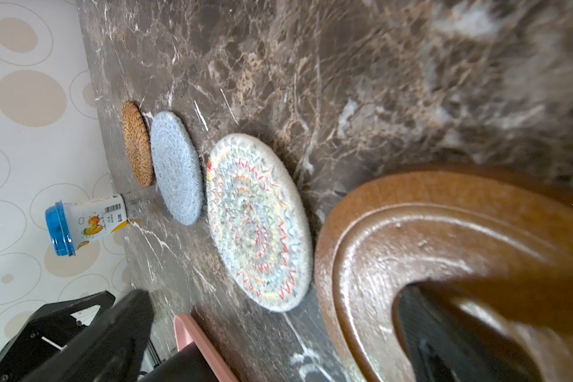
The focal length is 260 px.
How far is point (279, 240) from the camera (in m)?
0.14
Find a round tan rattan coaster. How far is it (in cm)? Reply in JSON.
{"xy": [134, 128], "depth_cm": 33.1}
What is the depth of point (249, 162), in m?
0.15
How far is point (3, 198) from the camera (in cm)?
52.1
